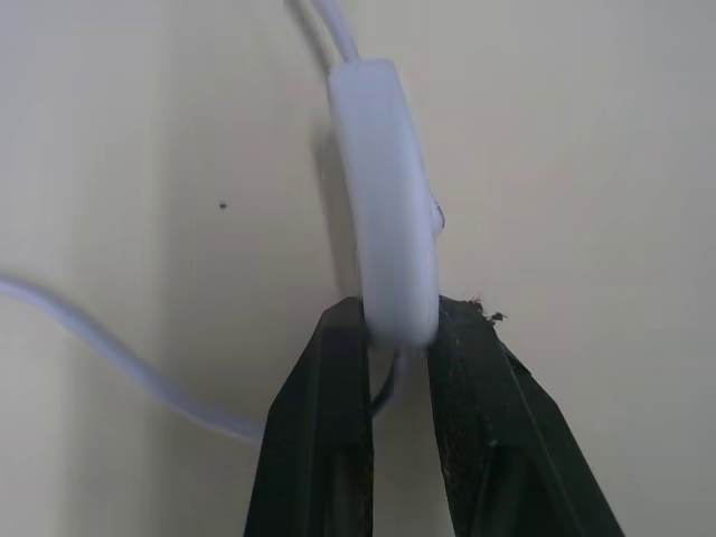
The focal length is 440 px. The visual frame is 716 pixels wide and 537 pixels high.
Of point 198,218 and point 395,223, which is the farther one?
point 198,218

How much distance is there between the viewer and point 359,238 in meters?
0.08

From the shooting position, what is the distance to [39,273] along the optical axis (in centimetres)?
10.7

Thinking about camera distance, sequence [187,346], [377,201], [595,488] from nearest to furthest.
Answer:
[595,488] < [377,201] < [187,346]

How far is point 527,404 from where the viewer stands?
6.5 centimetres

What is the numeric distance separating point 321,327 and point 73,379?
6.8 centimetres

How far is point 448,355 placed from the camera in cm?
7.3

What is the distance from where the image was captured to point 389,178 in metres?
0.08

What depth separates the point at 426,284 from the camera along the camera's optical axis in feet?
0.25

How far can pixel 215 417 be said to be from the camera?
0.10 m

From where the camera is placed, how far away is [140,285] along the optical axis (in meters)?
0.11

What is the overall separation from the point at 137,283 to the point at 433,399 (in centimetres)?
7.4

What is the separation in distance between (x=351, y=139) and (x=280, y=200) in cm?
3.5

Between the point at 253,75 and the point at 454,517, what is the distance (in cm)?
11.3

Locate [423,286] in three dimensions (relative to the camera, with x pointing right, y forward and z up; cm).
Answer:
(1.1, 7.7, -0.3)

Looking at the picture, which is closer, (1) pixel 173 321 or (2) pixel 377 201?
(2) pixel 377 201

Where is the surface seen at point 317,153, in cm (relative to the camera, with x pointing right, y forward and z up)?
(-1.0, 11.2, 2.9)

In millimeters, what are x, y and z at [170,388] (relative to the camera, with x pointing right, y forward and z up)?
(-42, 99, -27)

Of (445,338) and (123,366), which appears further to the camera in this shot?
(123,366)

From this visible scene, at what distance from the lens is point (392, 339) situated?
0.08 metres

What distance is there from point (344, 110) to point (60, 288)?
3.20 inches

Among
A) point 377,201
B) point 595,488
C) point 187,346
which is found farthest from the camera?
point 187,346
